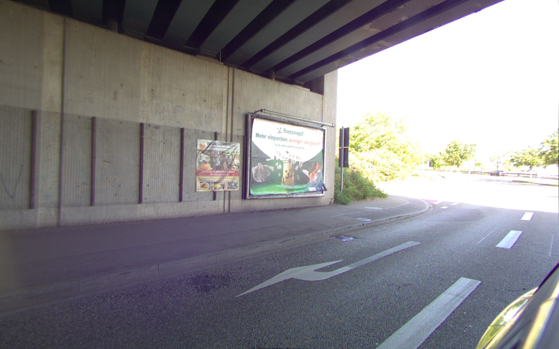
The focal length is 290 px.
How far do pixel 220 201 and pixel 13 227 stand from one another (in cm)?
476

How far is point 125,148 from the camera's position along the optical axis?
23.5ft

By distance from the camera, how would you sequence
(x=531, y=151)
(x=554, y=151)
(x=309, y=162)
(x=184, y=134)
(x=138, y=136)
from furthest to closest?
1. (x=531, y=151)
2. (x=554, y=151)
3. (x=309, y=162)
4. (x=184, y=134)
5. (x=138, y=136)

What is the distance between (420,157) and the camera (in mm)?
56917

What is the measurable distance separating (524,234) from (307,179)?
6494mm

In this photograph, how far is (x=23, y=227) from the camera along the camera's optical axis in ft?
19.4

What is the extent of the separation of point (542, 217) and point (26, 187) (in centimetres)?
1567

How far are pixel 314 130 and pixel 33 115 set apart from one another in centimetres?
854

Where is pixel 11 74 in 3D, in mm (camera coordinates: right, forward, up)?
(-5323, 5816, 1879)

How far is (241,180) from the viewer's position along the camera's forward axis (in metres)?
9.38

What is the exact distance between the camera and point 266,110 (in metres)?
9.19

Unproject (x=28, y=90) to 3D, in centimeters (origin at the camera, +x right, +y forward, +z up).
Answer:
(-511, 596, 159)

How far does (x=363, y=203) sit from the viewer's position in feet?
42.1

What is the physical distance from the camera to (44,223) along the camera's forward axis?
6.20m

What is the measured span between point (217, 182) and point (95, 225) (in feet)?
10.9

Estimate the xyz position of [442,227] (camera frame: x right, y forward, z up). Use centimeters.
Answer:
(493, 855, -160)

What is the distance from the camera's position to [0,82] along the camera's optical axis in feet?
18.7

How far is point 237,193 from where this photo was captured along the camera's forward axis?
30.5 feet

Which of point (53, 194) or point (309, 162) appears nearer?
point (53, 194)

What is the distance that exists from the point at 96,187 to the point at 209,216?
9.38ft

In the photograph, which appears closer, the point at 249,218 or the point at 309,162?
the point at 249,218

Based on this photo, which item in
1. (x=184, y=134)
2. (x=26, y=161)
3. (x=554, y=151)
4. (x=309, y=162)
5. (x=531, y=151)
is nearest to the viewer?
(x=26, y=161)

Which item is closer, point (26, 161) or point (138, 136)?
point (26, 161)
